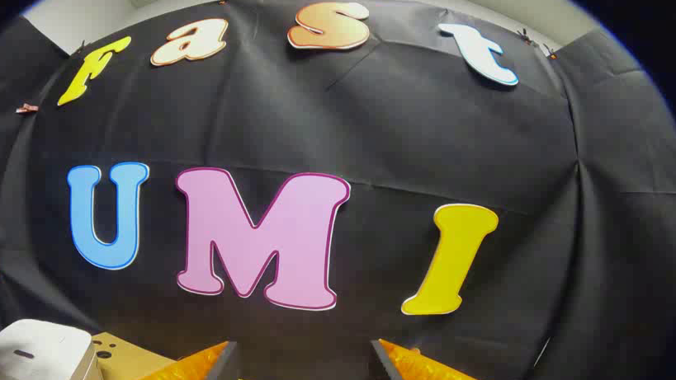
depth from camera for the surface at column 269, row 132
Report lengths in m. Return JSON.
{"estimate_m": 0.506}
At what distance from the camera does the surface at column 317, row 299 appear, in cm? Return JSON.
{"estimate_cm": 47.6}
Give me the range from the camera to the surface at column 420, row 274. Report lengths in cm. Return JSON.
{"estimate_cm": 50.7}
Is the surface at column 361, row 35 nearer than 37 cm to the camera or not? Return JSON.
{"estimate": false}
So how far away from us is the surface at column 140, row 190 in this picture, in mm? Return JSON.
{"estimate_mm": 474}
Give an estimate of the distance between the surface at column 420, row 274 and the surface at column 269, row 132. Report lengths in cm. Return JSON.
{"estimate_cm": 45.0}
